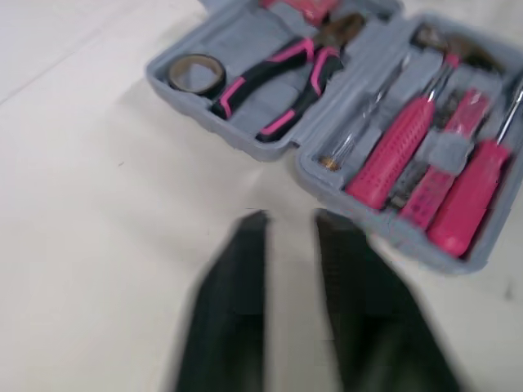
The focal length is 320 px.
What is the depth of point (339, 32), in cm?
25.8
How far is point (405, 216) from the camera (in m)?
0.190
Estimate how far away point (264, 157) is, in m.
0.207
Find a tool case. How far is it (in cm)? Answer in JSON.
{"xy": [240, 33], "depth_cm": 25.6}
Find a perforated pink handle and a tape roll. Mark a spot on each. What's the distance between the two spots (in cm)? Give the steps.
Perforated pink handle: at (371, 185), depth ≈ 19.3 cm
Tape roll: at (182, 67), depth ≈ 23.4 cm
Offset in the image plane ≈ 15.1 cm
Depth offset = 23.4 - 19.3 = 4.1 cm
Total distance = √(offset in the image plane² + depth offset²) = √(15.1² + 4.1²) = 15.6 cm
